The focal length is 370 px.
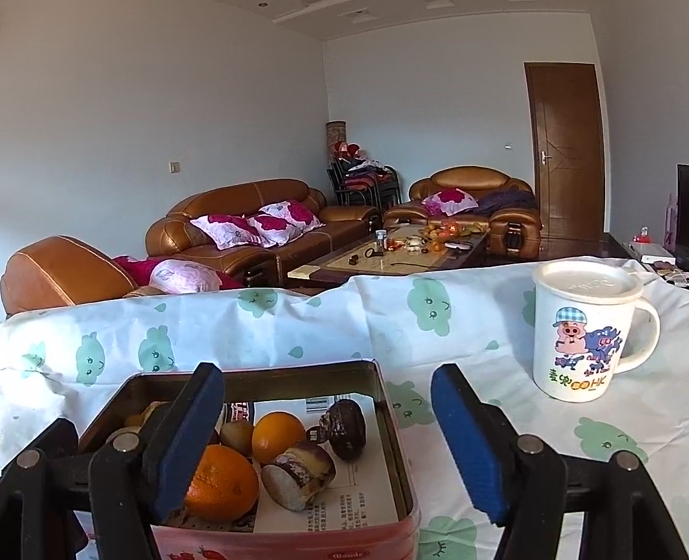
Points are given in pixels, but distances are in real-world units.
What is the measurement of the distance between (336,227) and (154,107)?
1.912m

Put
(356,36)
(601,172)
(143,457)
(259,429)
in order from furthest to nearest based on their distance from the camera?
1. (356,36)
2. (601,172)
3. (259,429)
4. (143,457)

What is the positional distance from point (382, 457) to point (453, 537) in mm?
77

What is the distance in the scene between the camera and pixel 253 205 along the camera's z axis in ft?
10.094

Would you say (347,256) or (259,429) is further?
(347,256)

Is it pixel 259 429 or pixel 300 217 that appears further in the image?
pixel 300 217

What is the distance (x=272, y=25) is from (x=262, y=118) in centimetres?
122.6

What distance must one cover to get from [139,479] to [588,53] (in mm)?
4907

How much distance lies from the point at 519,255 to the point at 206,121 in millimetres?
3061

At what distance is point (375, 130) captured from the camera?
4367mm

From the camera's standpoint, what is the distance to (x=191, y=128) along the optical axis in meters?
2.762

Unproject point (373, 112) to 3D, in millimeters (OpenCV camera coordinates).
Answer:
(395, -2134, 4310)

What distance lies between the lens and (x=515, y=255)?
3032 millimetres

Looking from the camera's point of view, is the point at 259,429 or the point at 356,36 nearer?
the point at 259,429

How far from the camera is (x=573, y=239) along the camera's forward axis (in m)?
3.737

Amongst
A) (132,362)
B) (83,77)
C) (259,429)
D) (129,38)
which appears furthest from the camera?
(129,38)

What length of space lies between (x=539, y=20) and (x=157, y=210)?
4612 mm

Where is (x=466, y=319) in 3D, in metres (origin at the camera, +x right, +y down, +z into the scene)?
(0.121, 0.040, 0.349)

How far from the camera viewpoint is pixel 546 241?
12.177 feet

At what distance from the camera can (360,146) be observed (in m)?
4.516

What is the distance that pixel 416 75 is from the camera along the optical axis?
3.935m

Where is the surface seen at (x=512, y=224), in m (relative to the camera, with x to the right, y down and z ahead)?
(1.522, -0.490, 3.031)

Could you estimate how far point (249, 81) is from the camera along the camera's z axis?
10.703 feet
